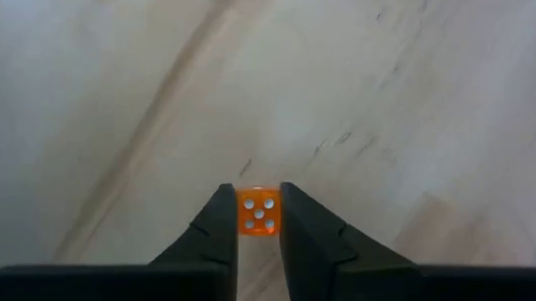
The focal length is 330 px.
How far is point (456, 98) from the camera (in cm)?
11.9
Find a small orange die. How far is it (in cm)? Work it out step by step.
Pixel: (259, 199)
Endpoints: (258, 187), (261, 235)
Apparent size = √((261 − 258)² + (235 − 187)²) = 48 px
Actual size ≈ 1.4 cm
Distance = focal length × actual size ÷ apparent size = 330 × 1.4 ÷ 48 = 9.6 cm
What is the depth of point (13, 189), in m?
0.121
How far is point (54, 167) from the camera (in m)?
0.121
